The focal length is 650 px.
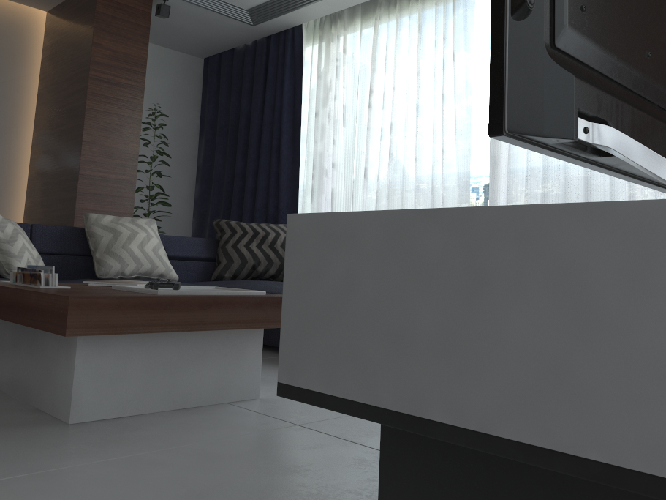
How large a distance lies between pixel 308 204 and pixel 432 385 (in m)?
4.96

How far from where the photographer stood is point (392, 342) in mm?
619

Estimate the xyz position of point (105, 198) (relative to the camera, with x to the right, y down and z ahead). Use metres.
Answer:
(-1.72, -0.39, 4.92)

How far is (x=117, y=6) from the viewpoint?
4916 millimetres

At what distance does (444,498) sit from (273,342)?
2.63 metres

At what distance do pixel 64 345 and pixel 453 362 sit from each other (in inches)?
60.9

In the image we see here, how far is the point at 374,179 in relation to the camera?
4.97 m

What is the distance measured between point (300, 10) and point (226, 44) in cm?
121

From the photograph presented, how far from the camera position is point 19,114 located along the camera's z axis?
5.56m

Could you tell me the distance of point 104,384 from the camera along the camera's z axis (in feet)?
6.08

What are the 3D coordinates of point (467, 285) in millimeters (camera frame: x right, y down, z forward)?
(116, 31, 562)

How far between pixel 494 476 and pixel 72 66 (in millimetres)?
5122

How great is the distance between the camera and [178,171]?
6512 mm

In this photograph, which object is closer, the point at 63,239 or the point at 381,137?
the point at 63,239

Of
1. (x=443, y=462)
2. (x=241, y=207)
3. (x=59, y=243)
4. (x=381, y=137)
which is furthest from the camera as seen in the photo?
(x=241, y=207)

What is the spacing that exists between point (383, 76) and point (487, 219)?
4637 millimetres

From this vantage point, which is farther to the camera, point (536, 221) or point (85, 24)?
point (85, 24)

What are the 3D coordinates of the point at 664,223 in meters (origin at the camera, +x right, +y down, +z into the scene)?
(0.23, -0.02, 0.45)

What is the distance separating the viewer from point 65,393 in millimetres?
1823

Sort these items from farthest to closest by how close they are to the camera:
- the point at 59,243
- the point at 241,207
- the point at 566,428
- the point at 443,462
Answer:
the point at 241,207 > the point at 59,243 > the point at 443,462 > the point at 566,428

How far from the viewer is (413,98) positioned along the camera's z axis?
474 centimetres

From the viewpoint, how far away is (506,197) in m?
4.09

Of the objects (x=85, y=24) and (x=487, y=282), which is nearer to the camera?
(x=487, y=282)
